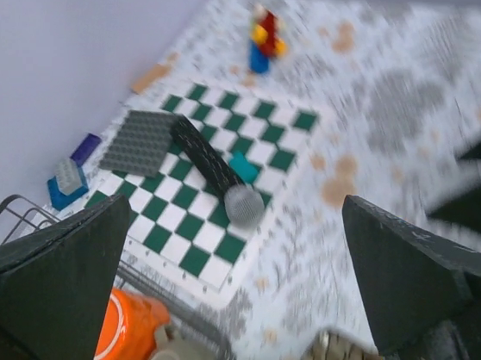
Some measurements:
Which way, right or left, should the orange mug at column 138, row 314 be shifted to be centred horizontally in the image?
Right.
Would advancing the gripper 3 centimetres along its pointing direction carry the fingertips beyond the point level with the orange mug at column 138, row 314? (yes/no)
No.
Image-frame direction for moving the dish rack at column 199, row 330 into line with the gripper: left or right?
Right.
